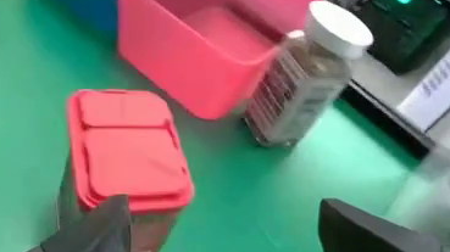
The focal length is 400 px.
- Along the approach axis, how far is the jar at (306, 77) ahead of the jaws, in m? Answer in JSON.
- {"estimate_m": 0.17}
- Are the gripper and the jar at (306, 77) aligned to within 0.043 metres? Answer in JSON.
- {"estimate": false}
